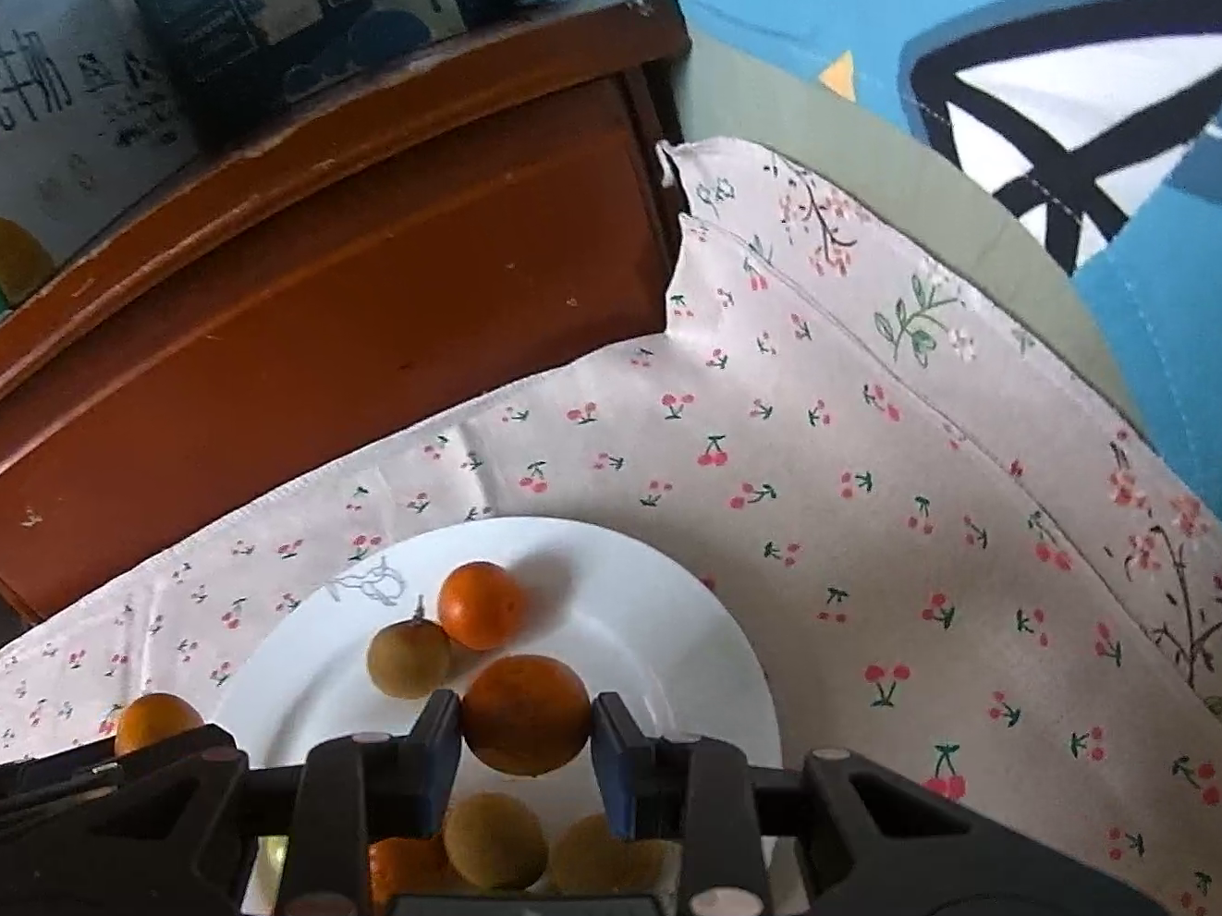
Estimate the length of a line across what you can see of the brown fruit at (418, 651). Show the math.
Actual span ≈ 3.0 cm
Edge pixels: (376, 687), (442, 631)
Span in the image = √((442 - 376)² + (687 - 631)²) = 87 px
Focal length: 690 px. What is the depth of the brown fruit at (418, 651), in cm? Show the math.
Depth = focal length · actual span / span in the image = 690 · 3.0 / 87 = 23.8 cm
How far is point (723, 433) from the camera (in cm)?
27.3
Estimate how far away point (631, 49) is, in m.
0.224
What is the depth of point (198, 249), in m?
0.239
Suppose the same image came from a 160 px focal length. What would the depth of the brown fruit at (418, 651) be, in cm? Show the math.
Depth = focal length · actual span / span in the image = 160 · 3.0 / 87 = 5.5 cm
